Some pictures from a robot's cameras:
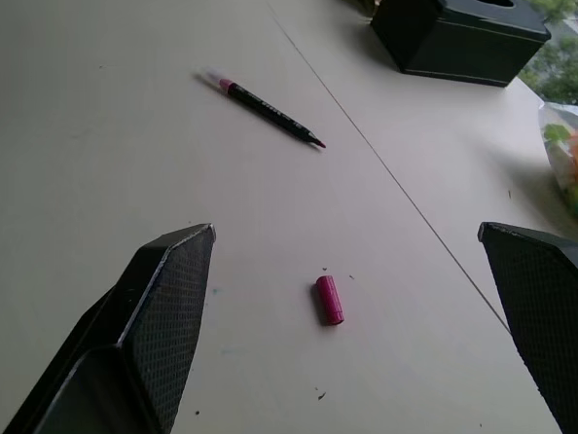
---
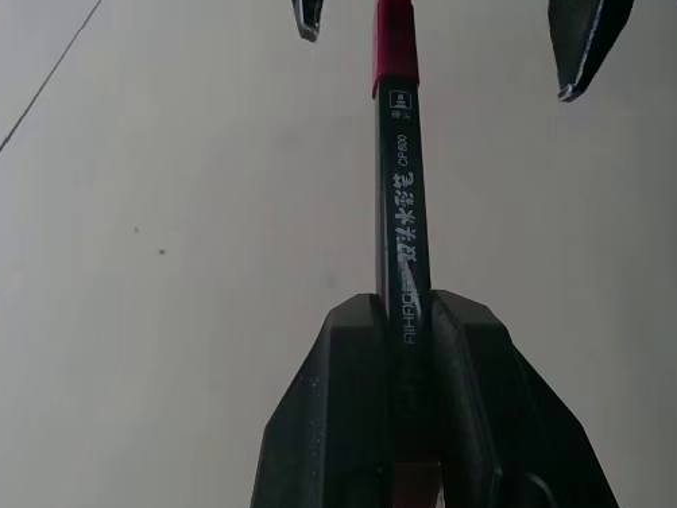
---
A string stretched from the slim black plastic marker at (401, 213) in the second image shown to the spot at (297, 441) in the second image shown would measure 0.050 m.
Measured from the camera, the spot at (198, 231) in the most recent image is 0.226 m away.
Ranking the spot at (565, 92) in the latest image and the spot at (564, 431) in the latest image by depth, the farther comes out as the spot at (565, 92) in the latest image.
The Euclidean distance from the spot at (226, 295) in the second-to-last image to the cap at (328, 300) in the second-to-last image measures 0.065 m.
